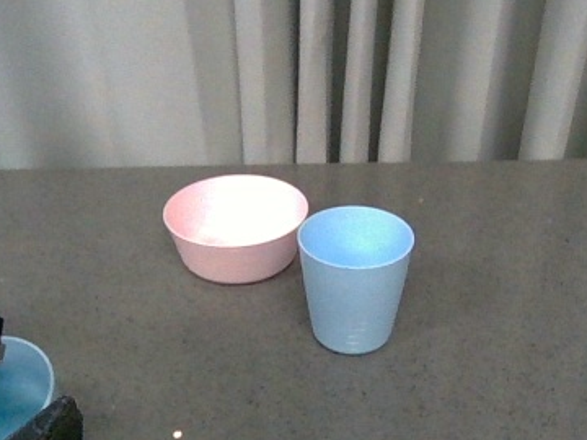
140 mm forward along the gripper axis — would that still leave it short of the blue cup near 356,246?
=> yes
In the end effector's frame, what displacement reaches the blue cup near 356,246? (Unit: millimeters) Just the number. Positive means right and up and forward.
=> 36, -154, 340
